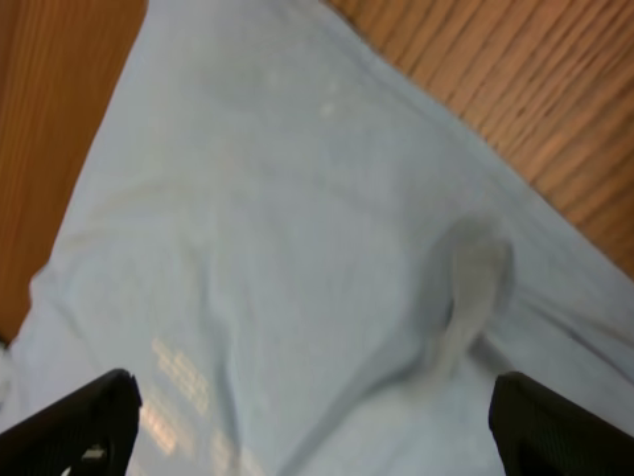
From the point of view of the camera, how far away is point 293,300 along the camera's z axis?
25.7 centimetres

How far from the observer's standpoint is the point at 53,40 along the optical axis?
1.073 ft

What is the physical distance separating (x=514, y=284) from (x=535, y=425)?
130mm

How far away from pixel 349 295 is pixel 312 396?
71mm

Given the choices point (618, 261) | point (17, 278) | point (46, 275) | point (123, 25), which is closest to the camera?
point (618, 261)

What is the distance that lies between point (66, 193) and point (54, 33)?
123mm

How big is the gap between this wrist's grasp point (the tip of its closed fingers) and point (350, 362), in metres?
0.155

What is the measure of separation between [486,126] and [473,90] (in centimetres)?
1.7

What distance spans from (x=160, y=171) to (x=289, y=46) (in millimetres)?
125

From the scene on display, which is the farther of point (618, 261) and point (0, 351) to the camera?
point (0, 351)

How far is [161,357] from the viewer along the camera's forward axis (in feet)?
1.057

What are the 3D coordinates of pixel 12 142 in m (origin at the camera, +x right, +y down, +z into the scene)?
(-0.271, -0.085, 0.376)

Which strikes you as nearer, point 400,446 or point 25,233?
point 400,446

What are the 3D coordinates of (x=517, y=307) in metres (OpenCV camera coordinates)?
(0.092, 0.032, 0.197)

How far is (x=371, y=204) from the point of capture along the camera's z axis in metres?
0.224

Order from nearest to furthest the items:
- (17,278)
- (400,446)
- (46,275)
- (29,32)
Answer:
(400,446), (29,32), (46,275), (17,278)

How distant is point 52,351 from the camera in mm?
395

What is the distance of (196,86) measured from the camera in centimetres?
26.7

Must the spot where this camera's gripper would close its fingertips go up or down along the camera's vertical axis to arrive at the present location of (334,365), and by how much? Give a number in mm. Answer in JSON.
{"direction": "down", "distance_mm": 40}

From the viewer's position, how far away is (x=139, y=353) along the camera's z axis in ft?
1.097

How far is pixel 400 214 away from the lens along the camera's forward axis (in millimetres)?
217

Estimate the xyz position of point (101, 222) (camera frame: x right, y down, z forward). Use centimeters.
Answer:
(-16.8, -1.2, 33.1)

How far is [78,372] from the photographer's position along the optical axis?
381 millimetres

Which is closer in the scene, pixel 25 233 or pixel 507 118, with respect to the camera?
pixel 507 118

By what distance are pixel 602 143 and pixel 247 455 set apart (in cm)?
27.8

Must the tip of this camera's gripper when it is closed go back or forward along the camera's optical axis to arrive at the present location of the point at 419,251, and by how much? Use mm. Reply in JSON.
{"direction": "forward", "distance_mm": 120}

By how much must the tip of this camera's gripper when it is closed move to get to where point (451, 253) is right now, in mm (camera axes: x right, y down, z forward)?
(66, -27, 113)
